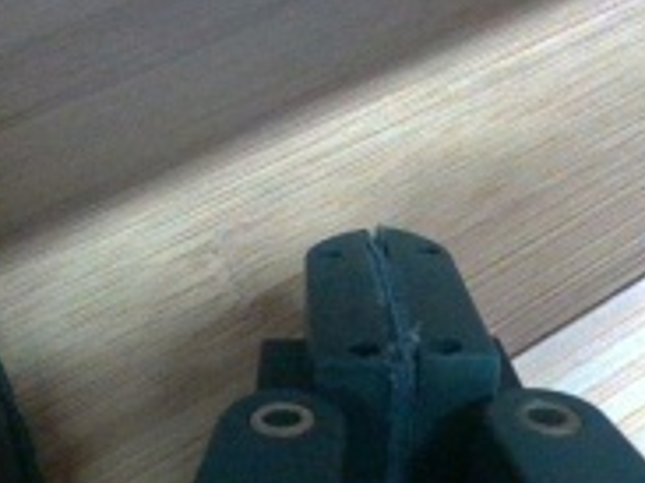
- If I'm looking through this camera, how far away is the spot at pixel [512, 104], in centimeters?
- 14.5 centimeters
- What's the camera's distance to the spot at pixel [551, 230], in centimeters?
- 12.9 centimeters
- I need the actual distance from the spot at pixel [79, 111] to the spot at pixel [244, 104], not the on-screen one. In centimeters, please.
- 3.1 centimeters
- Is the separation between the spot at pixel [79, 111] and the camera under 19 centimeters?
- Yes
